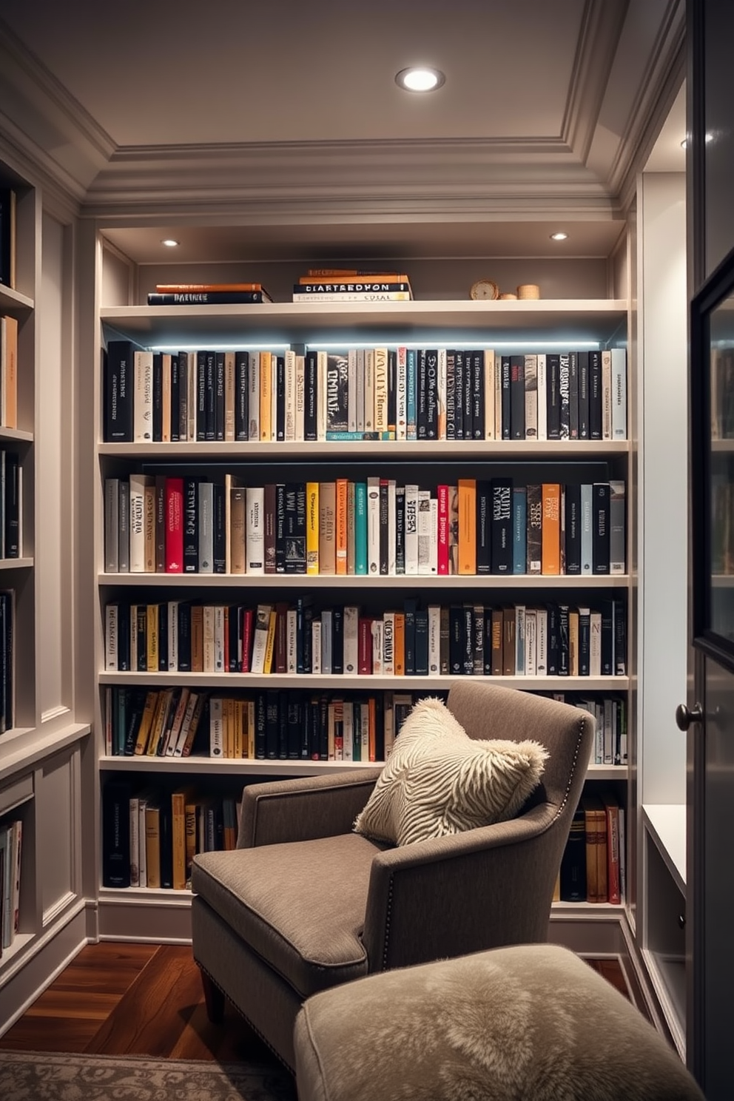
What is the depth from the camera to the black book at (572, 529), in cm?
277.5
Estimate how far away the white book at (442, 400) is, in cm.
277.9
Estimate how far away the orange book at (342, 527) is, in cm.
282.4
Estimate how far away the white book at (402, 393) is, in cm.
278.9
